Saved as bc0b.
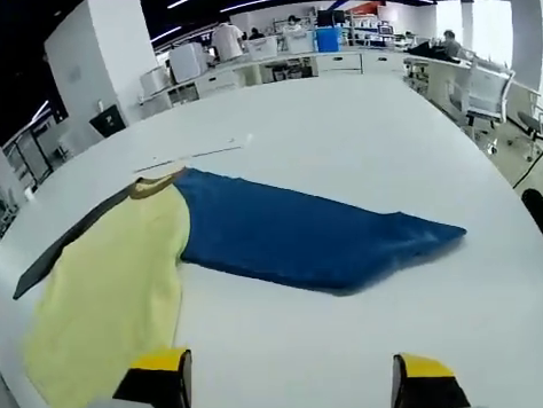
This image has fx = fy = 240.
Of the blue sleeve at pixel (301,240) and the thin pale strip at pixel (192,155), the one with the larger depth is the thin pale strip.
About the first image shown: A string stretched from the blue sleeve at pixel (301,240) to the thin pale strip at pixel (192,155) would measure 34.2 cm.
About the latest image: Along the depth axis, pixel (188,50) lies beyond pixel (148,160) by 139.0 cm.
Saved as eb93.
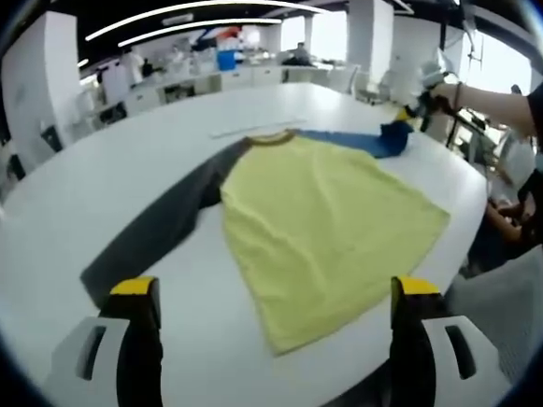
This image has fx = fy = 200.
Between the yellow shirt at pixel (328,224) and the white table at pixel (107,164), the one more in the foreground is the yellow shirt.
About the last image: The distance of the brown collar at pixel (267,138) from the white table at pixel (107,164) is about 47.9 cm.
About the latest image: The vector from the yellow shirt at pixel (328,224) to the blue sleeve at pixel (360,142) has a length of 31.2 cm.
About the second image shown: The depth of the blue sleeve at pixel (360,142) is 46.9 cm.
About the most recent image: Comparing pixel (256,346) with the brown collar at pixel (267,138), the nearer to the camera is pixel (256,346).
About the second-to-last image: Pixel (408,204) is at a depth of 24.6 cm.
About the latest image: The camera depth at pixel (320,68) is 222.1 cm.
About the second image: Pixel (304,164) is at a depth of 37.9 cm.
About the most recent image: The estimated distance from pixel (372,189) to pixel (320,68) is 267.9 cm.
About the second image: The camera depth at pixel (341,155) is 40.4 cm.
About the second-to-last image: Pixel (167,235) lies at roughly 28.1 cm from the camera.
